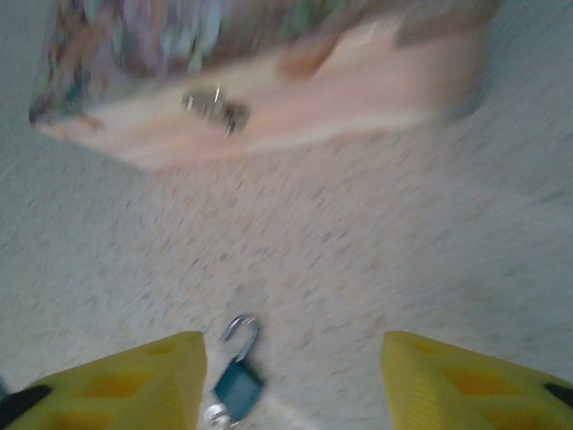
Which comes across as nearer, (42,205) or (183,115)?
(183,115)

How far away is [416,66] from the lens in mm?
143

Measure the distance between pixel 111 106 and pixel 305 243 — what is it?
0.13 m

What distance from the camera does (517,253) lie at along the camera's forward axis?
6.40 inches

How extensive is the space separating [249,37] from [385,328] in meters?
0.15

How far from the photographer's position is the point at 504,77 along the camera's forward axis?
0.18 metres

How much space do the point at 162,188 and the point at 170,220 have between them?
0.092 ft

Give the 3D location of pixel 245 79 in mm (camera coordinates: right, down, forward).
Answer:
(-18, -60, 152)

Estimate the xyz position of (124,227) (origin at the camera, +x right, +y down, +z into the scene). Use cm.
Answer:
(-12.8, 0.7, 27.4)

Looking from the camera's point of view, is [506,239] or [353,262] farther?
[353,262]

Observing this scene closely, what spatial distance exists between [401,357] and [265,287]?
14.0 centimetres

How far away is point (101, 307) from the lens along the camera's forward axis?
26.7 centimetres

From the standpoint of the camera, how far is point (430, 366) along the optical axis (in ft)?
0.23

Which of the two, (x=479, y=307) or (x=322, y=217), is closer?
(x=479, y=307)

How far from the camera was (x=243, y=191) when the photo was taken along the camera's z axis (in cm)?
23.4

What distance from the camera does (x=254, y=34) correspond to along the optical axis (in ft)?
0.47

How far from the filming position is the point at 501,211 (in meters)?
0.17

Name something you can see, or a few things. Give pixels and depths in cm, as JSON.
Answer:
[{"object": "key", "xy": [213, 417], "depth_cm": 20.9}, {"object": "padlock", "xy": [237, 382], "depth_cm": 19.8}]
